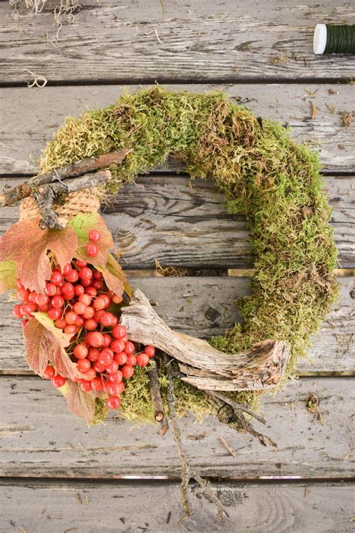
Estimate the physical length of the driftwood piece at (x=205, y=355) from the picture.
0.151 meters
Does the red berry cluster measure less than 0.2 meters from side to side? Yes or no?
yes
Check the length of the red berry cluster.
0.130 meters
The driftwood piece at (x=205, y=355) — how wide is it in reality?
0.039 meters
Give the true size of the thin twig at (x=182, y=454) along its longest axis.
0.149 meters
